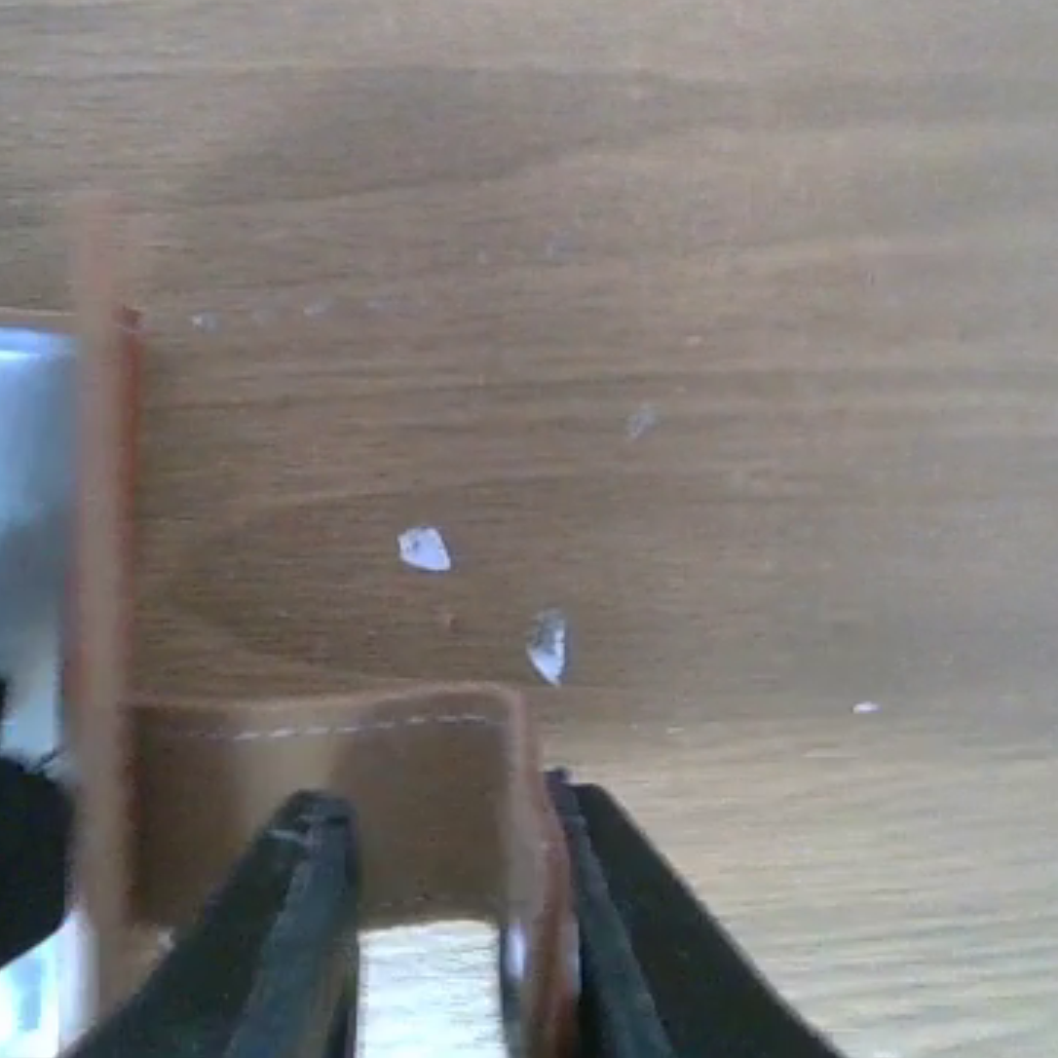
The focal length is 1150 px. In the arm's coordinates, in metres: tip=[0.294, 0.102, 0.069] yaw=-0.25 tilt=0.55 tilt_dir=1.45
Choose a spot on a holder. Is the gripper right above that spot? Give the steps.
Holder: pixel (293, 813)
Spot straight below the gripper: (482, 741)
Offset right in the image ≈ -0.011 m
Offset up in the image ≈ 0.006 m (measured in the arm's xy plane; from this camera angle, the point appears below the landing spot)
Image right, in the arm's axes = (cos(yaw), sin(yaw)) = (cos(-0.25), sin(-0.25)) = (0.969, -0.247)
Image up, in the arm's axes = (-sin(yaw), cos(yaw)) = (0.247, 0.969)
Move = offset right × image right + offset up × image up = -0.011 × (0.969, -0.247) + 0.006 × (0.247, 0.969) = (-0.009, 0.009) m
New position = tip + move = (0.294, 0.102) + (-0.009, 0.009) = (0.285, 0.111) m
Distance to move = √((-0.009)² + 0.009²) = 0.013 m
Lined up (within 0.02 m)? 0.013 < 0.02, so yes
